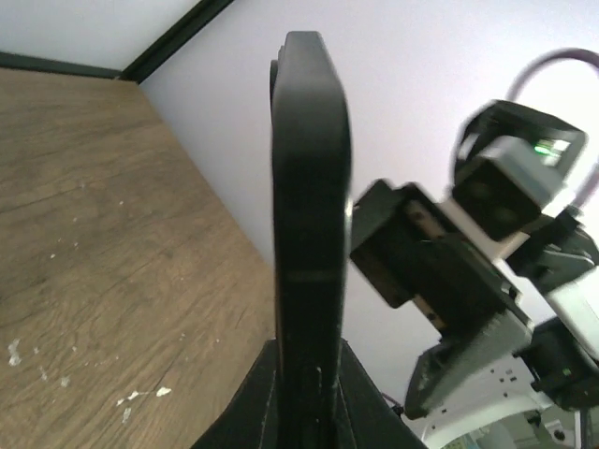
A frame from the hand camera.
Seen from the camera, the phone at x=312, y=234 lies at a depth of 4.8 cm.
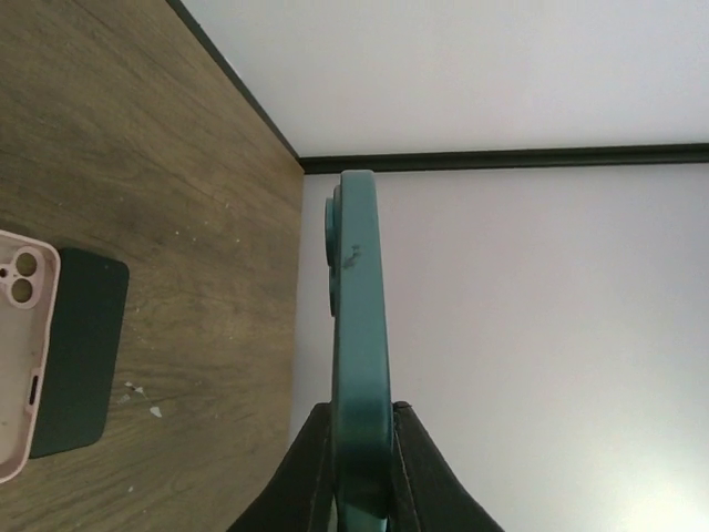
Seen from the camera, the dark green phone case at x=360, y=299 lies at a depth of 8.5 cm.
